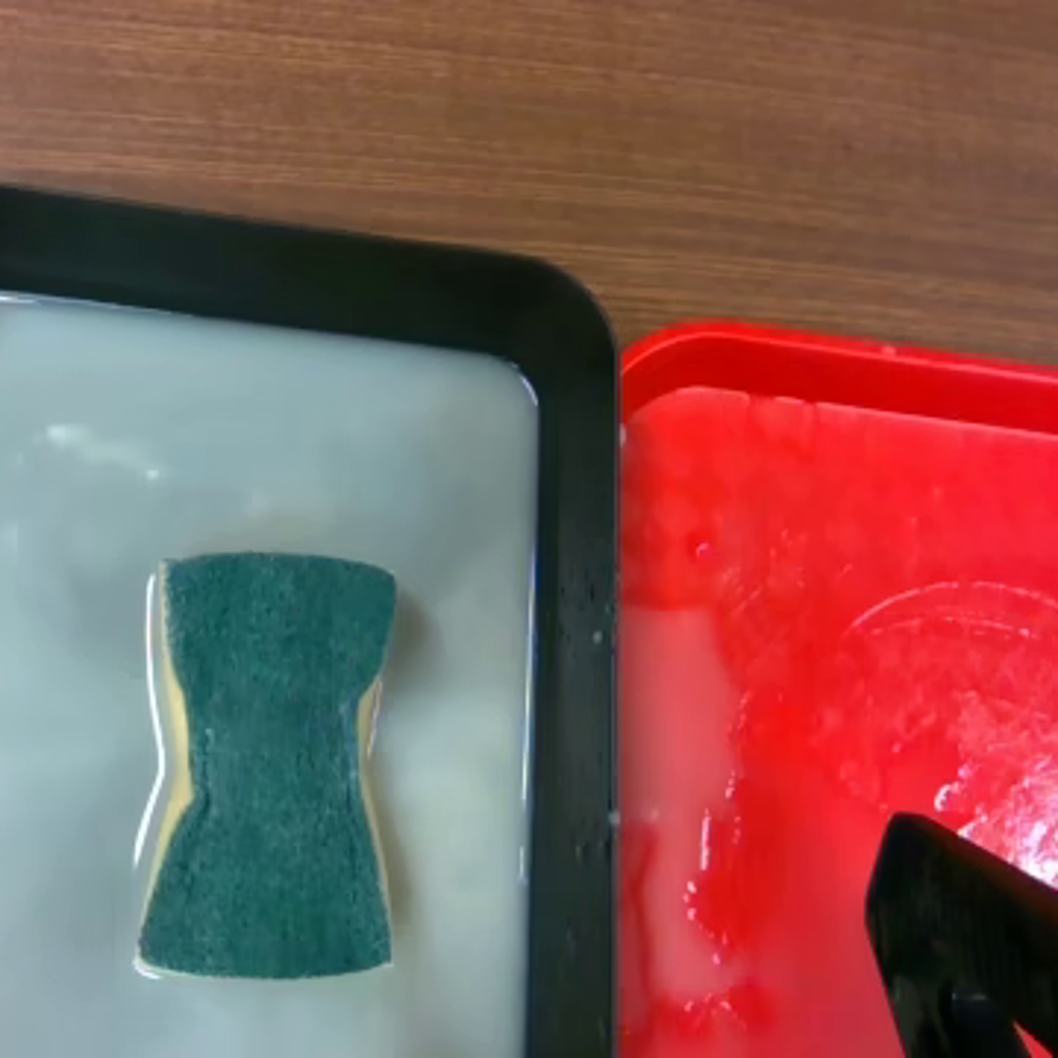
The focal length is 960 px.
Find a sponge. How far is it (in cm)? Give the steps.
Position in the image: (271, 621)
Edge pixels: (264, 977), (270, 554)
Apparent span = sqrt((270 - 264)**2 + (977 - 554)**2) = 423 px
True span ~ 8.8 cm
Depth = focal length * true span / apparent span = 960 * 8.8 / 423 = 20.0 cm
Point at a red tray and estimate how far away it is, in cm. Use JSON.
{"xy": [977, 562], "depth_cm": 27.6}
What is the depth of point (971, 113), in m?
0.324
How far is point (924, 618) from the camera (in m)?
0.269
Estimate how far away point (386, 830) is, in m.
0.233
